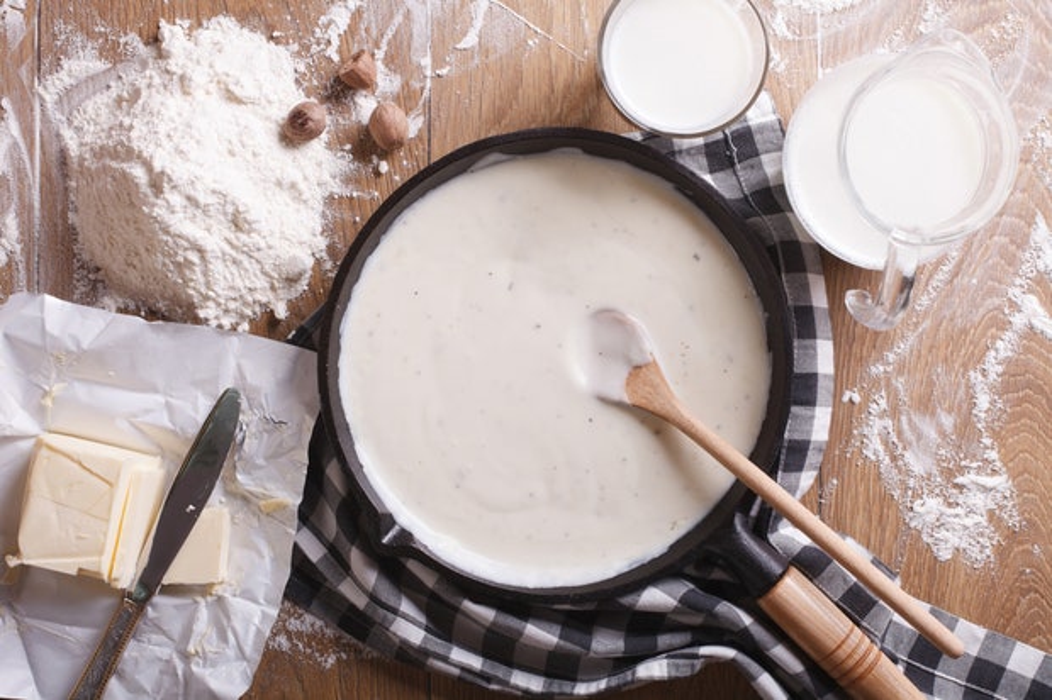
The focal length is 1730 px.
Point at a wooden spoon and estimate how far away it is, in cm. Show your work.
Pixel: (664, 402)
Endpoints: (593, 334), (962, 653)
Span in pixels = sqrt((962 - 593)^2 + (653 - 334)^2) = 488 px
Actual span: about 25.9 cm
Depth = focal length * actual span / span in pixels = 1730 * 25.9 / 488 = 91.8 cm
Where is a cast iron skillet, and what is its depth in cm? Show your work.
Pixel: (733, 495)
Endpoints: (370, 221), (781, 563)
Span in pixels = sqrt((781 - 370)^2 + (563 - 221)^2) = 535 px
Actual span: about 28.6 cm
Depth = focal length * actual span / span in pixels = 1730 * 28.6 / 535 = 92.5 cm
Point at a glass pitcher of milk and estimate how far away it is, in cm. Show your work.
Pixel: (923, 158)
Endpoints: (883, 327), (957, 33)
Span in pixels = sqrt((957 - 883)^2 + (327 - 33)^2) = 303 px
Actual span: about 16.1 cm
Depth = focal length * actual span / span in pixels = 1730 * 16.1 / 303 = 91.9 cm
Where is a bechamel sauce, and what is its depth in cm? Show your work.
Pixel: (520, 375)
Endpoints: (479, 575), (611, 161)
Span in pixels = sqrt((611 - 479)^2 + (575 - 161)^2) = 435 px
Actual span: about 23.4 cm
Depth = focal length * actual span / span in pixels = 1730 * 23.4 / 435 = 93.1 cm
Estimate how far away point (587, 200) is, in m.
0.936
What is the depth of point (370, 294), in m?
0.937
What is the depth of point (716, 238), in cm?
93.3
